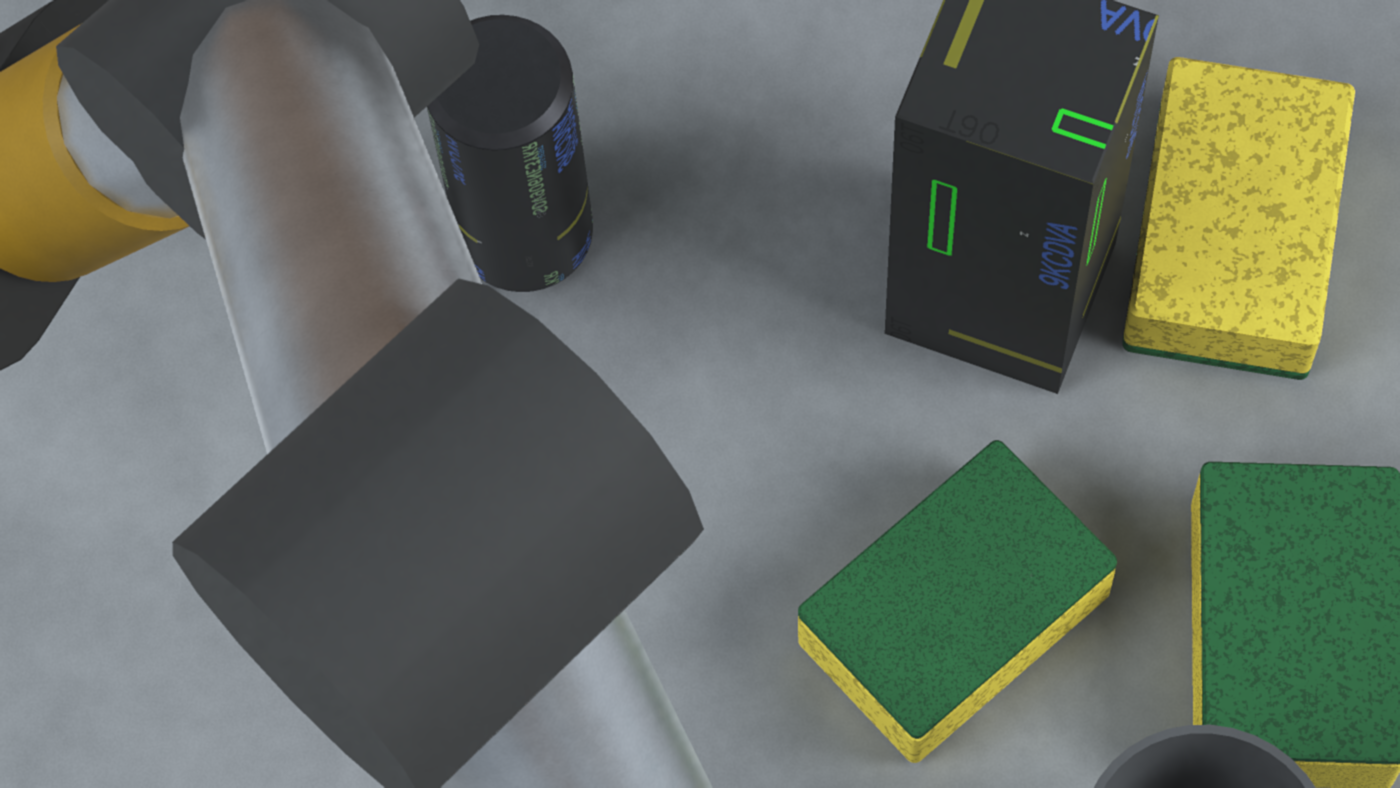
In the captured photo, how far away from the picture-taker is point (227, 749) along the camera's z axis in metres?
1.323

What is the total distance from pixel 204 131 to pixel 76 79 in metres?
0.080

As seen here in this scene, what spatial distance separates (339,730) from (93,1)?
0.411 metres

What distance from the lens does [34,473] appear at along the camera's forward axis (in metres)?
1.366

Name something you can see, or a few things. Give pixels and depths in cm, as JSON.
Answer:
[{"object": "sponge", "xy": [1239, 218], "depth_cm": 135.0}]

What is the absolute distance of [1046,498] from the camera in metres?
1.310

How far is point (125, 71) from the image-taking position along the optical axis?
938 mm

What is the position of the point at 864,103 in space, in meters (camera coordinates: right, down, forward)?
(0.064, -0.114, 1.414)

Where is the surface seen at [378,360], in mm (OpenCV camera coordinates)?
(-69, -7, 772)

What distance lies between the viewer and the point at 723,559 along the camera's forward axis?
134.5 cm

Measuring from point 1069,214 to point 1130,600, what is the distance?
0.182m

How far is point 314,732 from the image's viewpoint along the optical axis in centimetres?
132.5

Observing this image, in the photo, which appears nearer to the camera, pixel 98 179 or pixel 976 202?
pixel 98 179

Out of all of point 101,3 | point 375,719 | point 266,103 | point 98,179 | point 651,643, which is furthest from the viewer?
point 651,643

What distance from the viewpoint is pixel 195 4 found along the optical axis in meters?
0.945

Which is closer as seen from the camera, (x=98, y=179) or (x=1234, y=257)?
(x=98, y=179)

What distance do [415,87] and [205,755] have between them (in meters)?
0.424

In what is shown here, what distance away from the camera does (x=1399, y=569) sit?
1295mm
